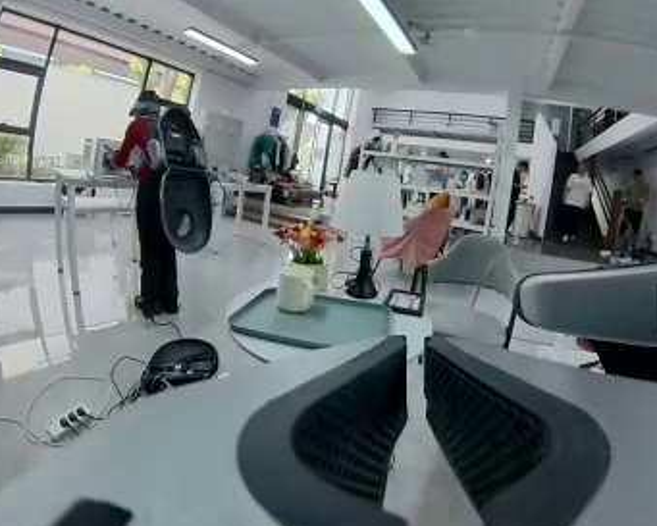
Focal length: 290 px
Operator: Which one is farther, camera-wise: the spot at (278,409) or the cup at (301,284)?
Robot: I think the cup at (301,284).
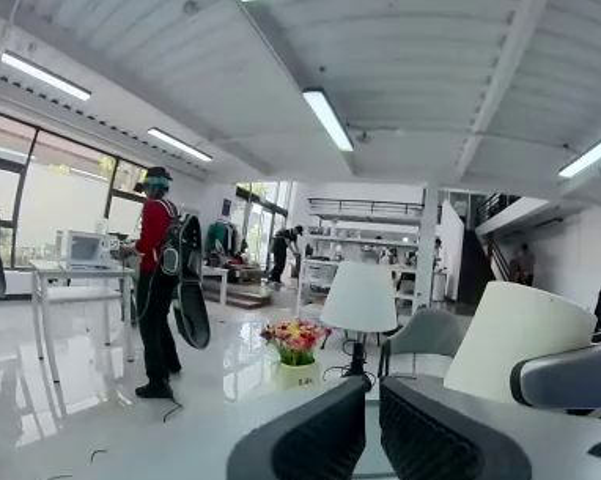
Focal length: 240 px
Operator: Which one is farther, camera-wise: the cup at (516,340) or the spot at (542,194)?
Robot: I think the spot at (542,194).
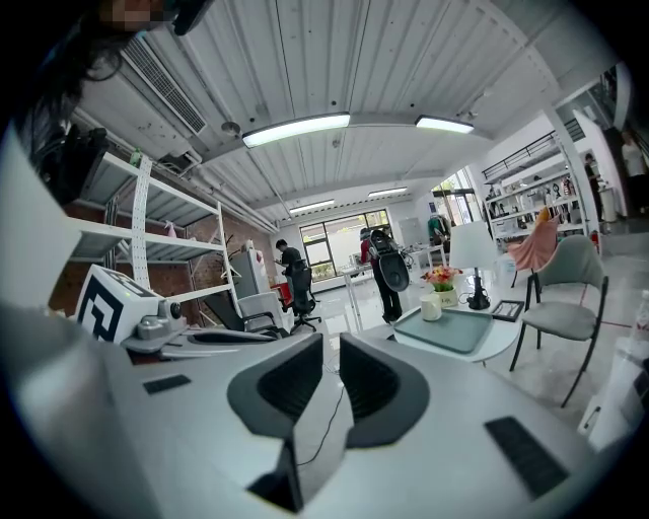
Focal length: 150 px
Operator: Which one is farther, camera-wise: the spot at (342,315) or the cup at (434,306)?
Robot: I think the spot at (342,315).
